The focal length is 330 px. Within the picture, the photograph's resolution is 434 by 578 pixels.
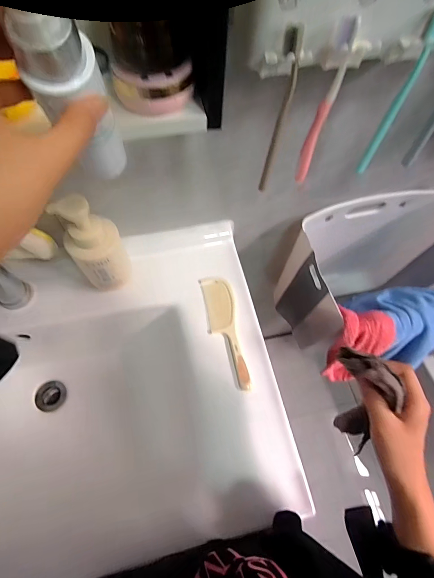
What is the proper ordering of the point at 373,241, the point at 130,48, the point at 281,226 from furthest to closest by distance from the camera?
the point at 373,241 → the point at 281,226 → the point at 130,48

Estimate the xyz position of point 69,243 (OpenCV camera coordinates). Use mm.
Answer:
(-209, -65, 461)

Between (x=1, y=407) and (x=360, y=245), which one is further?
(x=360, y=245)

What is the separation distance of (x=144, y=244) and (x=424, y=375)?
907 millimetres

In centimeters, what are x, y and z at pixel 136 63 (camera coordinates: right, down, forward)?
(-6.7, -18.9, 27.3)

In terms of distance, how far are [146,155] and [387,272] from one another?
0.71 m

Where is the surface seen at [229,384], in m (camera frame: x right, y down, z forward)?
(0.020, 0.151, 0.514)

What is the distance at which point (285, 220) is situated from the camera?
660 mm

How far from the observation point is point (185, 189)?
0.52 m

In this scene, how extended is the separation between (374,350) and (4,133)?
0.58 metres

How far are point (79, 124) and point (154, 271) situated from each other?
17.64 inches

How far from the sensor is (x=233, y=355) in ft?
1.73

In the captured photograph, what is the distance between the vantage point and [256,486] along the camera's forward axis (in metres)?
0.44

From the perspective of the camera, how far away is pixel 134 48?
263mm

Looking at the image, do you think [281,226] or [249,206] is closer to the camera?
[249,206]

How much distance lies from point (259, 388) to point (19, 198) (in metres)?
0.43

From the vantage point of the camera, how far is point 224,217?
24.58 inches

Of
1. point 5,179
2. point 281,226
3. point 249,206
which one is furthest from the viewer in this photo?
point 281,226

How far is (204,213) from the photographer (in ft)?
1.98

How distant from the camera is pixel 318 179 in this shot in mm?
574

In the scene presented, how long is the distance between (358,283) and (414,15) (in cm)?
71.6

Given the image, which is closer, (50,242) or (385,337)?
(50,242)

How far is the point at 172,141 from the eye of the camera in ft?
1.44
